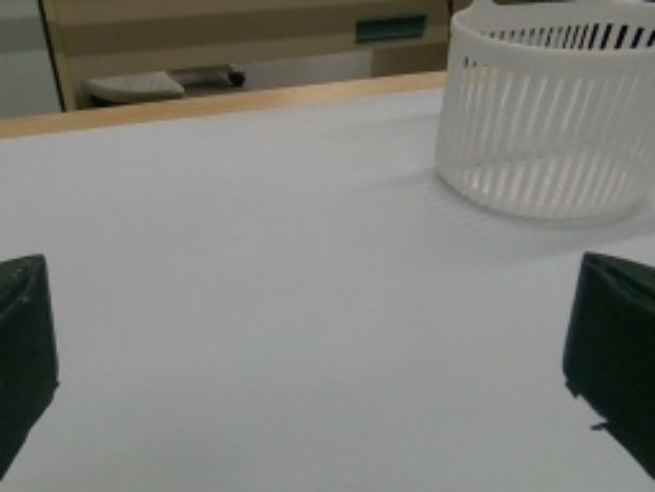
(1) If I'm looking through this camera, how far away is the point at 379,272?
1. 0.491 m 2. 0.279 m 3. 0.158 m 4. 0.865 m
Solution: 2
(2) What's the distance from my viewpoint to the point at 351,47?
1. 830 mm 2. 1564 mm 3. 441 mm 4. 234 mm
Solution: 2
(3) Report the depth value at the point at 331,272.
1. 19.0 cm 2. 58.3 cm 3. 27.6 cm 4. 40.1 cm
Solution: 3
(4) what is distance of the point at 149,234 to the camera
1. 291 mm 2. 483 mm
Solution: 1
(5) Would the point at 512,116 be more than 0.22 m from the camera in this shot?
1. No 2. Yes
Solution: 2
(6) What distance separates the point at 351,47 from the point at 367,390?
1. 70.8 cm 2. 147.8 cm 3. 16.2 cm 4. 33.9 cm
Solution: 2
